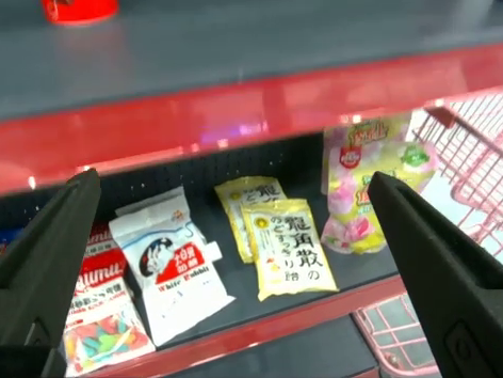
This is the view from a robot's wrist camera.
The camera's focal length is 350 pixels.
How long is the white candy bag near (x=155, y=233) at its longest point?
[A] 10.7 centimeters [B] 20.7 centimeters
B

how far away is the white candy bag near (x=155, y=233) from the camera in this shot
[A] 12.6 centimeters [B] 58.9 centimeters [C] 27.2 centimeters [D] 127.5 centimeters
B

Tell me the width of the white candy bag near (x=155, y=233) in the real world.
[A] 2.8 centimeters [B] 5.8 centimeters [C] 11.8 centimeters
C

